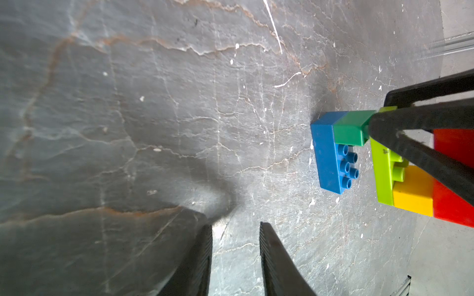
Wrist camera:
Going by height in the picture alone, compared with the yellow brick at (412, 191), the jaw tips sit lower.
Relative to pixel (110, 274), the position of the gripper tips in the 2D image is higher.
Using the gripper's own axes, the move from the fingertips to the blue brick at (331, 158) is 0.08 m right, 0.01 m up and 0.06 m forward.
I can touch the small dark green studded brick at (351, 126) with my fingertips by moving 0.08 m right, 0.04 m up and 0.05 m forward.
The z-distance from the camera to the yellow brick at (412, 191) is 0.11 m.
